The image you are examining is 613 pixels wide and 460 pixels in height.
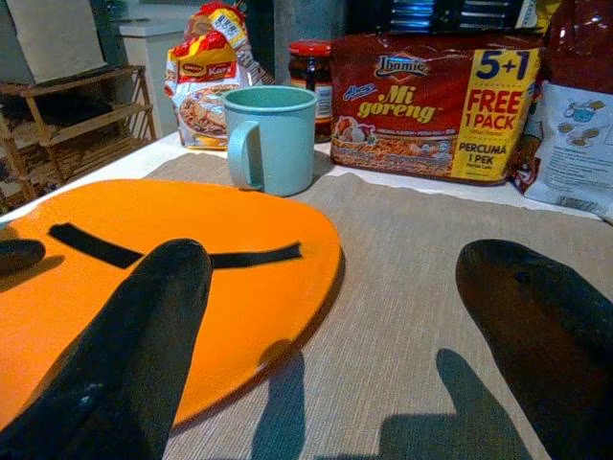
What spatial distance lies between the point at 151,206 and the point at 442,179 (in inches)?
10.32

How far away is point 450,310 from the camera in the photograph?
8.60 inches

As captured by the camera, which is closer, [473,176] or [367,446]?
[367,446]

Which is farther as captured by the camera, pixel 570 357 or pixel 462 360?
pixel 462 360

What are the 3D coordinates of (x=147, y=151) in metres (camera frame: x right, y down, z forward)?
(-0.177, -0.082, 0.433)

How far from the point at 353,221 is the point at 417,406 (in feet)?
0.508

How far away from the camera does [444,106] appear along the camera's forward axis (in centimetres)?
33.6

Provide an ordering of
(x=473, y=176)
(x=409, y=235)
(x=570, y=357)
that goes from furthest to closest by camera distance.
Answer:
(x=473, y=176) > (x=409, y=235) > (x=570, y=357)

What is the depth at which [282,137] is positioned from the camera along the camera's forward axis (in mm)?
309

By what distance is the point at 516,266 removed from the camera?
0.079 meters

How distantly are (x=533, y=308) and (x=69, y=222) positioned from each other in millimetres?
301

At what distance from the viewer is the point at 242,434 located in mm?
158

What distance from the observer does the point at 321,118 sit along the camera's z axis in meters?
0.436

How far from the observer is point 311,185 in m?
0.358

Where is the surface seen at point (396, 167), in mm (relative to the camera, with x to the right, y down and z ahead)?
(88, -56, 375)

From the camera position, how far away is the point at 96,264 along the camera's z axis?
24.5 cm

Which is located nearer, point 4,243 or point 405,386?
point 405,386

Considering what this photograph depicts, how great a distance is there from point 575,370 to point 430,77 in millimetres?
314

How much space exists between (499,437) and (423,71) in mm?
280

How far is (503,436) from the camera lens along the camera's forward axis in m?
0.157

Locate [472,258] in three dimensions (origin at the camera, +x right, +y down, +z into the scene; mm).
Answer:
(40, 8, 92)

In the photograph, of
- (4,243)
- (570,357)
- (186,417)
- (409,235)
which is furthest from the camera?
(409,235)

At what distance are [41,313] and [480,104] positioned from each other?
1.143 ft
